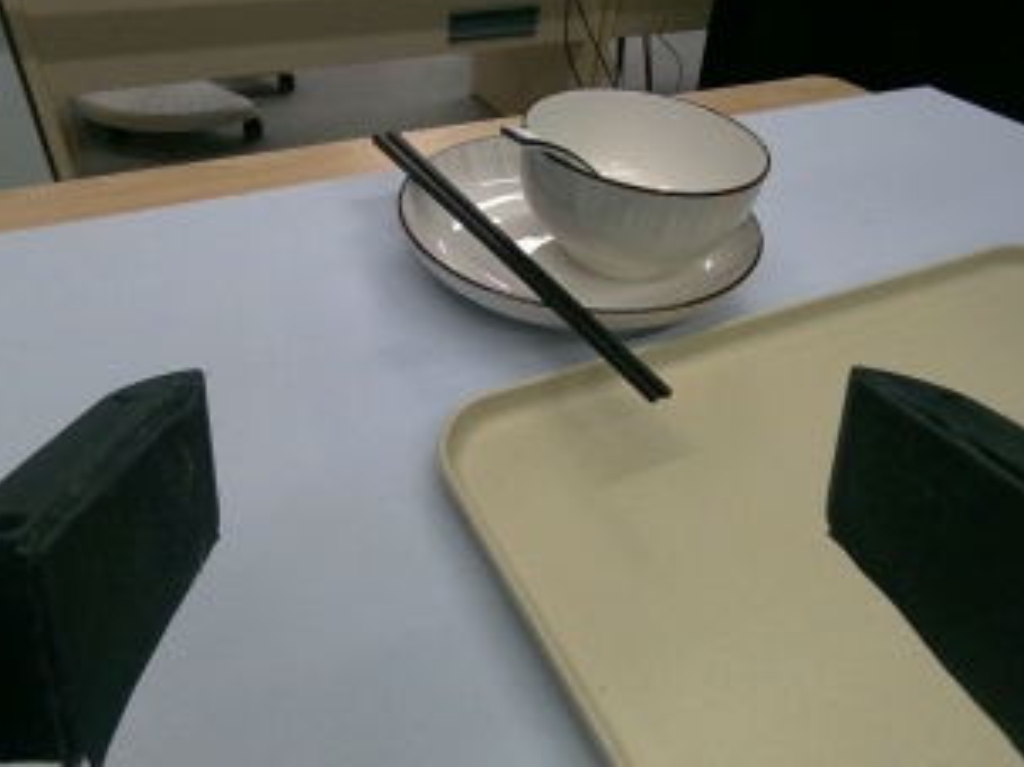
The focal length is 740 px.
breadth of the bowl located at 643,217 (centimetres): 10.1
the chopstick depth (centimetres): 27.0
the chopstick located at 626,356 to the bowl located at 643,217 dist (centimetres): 7.1
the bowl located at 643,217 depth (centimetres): 30.7
